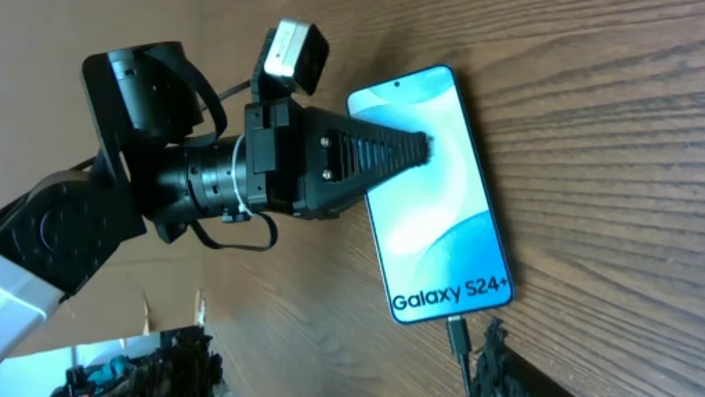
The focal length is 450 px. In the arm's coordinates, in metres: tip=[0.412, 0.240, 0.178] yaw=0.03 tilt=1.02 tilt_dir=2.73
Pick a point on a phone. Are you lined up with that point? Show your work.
Phone: pixel (430, 213)
Where the gripper would land if lowered straight down: (693, 263)
Error right in the picture ≈ -0.128 m
Error up in the picture ≈ 0.014 m
Picture right, in the arm's axes = (cos(yaw), sin(yaw)) = (cos(0.03), sin(0.03)) = (1.000, 0.030)
Picture up, in the arm's axes = (-sin(yaw), cos(yaw)) = (-0.030, 1.000)
Move = error right * picture right + error up * picture up = -0.128 * (1.000, 0.030) + 0.014 * (-0.030, 1.000) = (-0.128, 0.010) m
Goal = tip + move = (0.412, 0.240) + (-0.128, 0.010) = (0.284, 0.250) m
Length of the move = sqrt((-0.128)^2 + 0.010^2) = 0.128 m
Lined up (within 0.02 m)? 0.128 >= 0.02, so no
